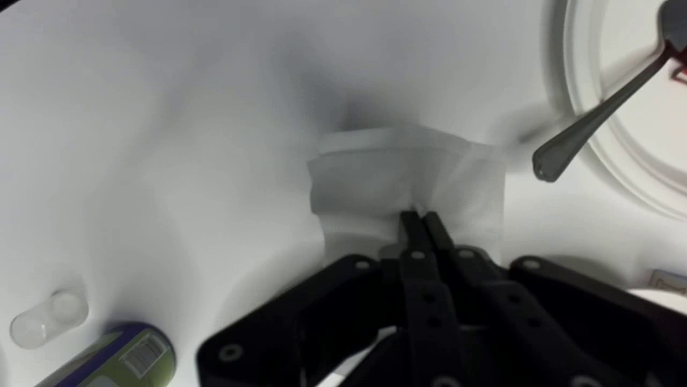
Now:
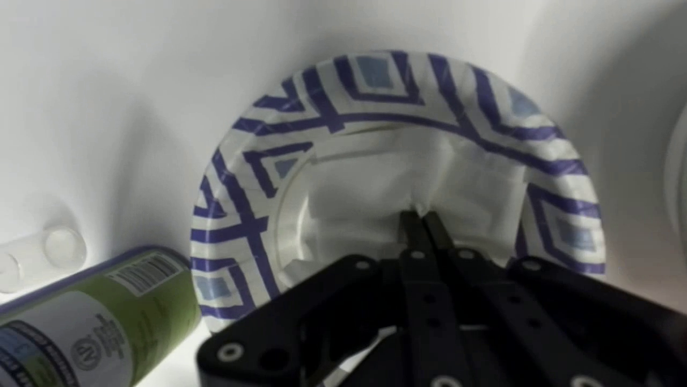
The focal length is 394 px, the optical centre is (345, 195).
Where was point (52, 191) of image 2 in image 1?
[72, 263]
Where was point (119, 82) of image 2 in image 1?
[155, 200]
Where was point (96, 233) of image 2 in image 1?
[99, 303]
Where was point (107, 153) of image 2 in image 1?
[128, 247]
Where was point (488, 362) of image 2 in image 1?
on the gripper
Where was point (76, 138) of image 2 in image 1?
[105, 230]
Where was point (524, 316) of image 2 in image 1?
on the gripper
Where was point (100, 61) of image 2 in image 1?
[144, 181]
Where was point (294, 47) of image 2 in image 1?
[293, 214]
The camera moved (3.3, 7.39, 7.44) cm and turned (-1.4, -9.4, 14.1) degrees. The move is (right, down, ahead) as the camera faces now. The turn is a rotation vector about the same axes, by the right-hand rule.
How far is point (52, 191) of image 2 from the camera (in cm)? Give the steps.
Match in image 1: (72, 263)
Lens distortion: small
With the camera's turn undone = (72, 263) rotated by (1.4, 9.4, -14.1) degrees = (180, 299)
Shift in x = 180 − 52 = 128 px
Pixels from centre = 180 − 345 = -165 px
Depth = (focal length × move right − pixels from centre × move ahead) / shift = (394 × 3.3 − (-165) × 7.44) / 128 = (1300.2 − (-1227.6)) / 128 = 2527.8 / 128 = 19.7 cm
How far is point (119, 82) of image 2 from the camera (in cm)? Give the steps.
Match in image 1: (155, 200)
Lens distortion: small
With the camera's turn undone = (155, 200) rotated by (1.4, 9.4, -14.1) degrees = (234, 226)
Shift in y = 226 − 82 = 144 px
Pixels from centre = 226 − 195 = 31 px
Depth = (focal length × move down − pixels from centre × move ahead) / shift = (394 × 7.39 − 31 × 7.44) / 144 = (2911.66 − 230.64) / 144 = 2681.02 / 144 = 18.6 cm
